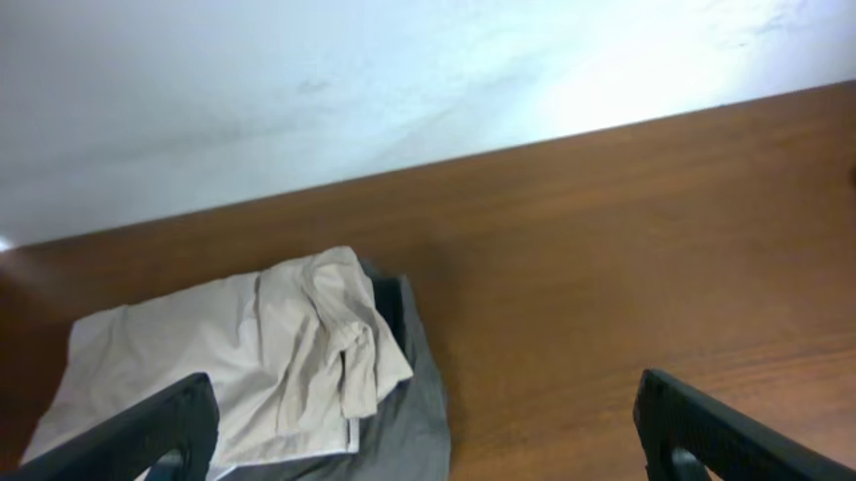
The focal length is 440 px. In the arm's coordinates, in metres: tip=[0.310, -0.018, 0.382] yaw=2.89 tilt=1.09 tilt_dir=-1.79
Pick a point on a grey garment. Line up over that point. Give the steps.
Grey garment: pixel (405, 441)
Spot straight below the gripper: below the picture
Error right in the picture: about -0.043 m
Error up in the picture: about 0.060 m
Picture right, in the arm's axes = (cos(yaw), sin(yaw)) = (cos(2.89), sin(2.89)) = (-0.969, 0.249)
Picture up, in the arm's axes = (-sin(yaw), cos(yaw)) = (-0.249, -0.969)
Move = error right * picture right + error up * picture up = -0.043 * (-0.969, 0.249) + 0.060 * (-0.249, -0.969) = (0.027, -0.069) m
New position = tip + move = (0.310, -0.018) + (0.027, -0.069) = (0.337, -0.087) m
Distance to move = sqrt(0.027^2 + (-0.069)^2) = 0.074 m
Lined up already (within 0.02 m)? 0.074 >= 0.02, so no
